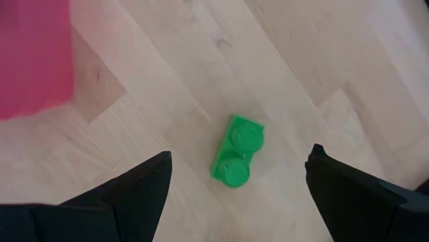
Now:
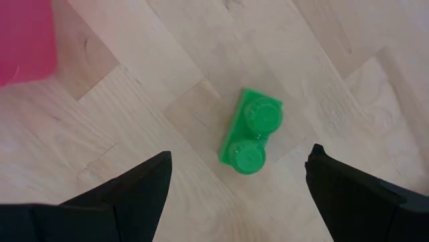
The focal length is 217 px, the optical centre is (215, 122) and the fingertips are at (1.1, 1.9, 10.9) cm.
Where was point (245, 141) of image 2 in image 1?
[233, 159]
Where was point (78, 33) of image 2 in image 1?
[92, 67]
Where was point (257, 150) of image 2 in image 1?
[243, 167]
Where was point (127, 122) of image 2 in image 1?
[130, 141]
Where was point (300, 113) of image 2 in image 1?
[280, 135]
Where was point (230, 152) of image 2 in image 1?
[220, 168]
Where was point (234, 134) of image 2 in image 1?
[224, 154]
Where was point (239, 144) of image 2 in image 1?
[228, 162]
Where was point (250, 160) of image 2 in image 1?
[236, 176]
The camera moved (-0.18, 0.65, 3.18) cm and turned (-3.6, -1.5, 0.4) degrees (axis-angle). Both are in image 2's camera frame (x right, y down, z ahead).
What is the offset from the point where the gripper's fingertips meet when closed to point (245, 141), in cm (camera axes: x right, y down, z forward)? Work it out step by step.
In image 1: (233, 159)
Lens distortion: small
Without the rotation = (233, 159) rotated by (3.6, 1.5, -0.4) degrees = (239, 145)
Shift in x = 239 − 245 = -6 px, too small to triangulate
Depth ≈ 16.0 cm
Right of the camera = (x − centre x) × depth ÷ focal length = (245 − 215) × 16.0 ÷ 217 = 2.2 cm
Down from the camera = (y − centre y) × depth ÷ focal length = (141 − 122) × 16.0 ÷ 217 = 1.4 cm
Offset = (right, down, depth) − fingertips = (2.2, 1.4, 16.0) − (1.1, 1.9, 10.9) = (1.1, -0.5, 5.1) cm
Between the fingers? no
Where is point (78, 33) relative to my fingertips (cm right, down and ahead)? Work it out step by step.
In image 1: (92, 67)
Lens distortion: small
Without the rotation = (92, 67) rotated by (3.6, 1.5, -0.4) degrees = (97, 54)
Shift in y = 54 − 33 = 21 px
Pixels from centre = 54 − 122 = -68 px
Depth = (focal length × move down − pixels from centre × move ahead) ÷ shift = (217 × 0.65 − (-68) × 3.18) ÷ 21 = (141.05 − (-216.24)) ÷ 21 = 357.29 ÷ 21 = 17.0 cm
Right of the camera ≈ -10.9 cm
Down from the camera ≈ -7.0 cm
Offset = (right, down, depth) − fingertips = (-10.9, -7.0, 17.0) − (1.1, 1.9, 10.9) = (-12.0, -8.9, 6.1) cm
Between the fingers? no
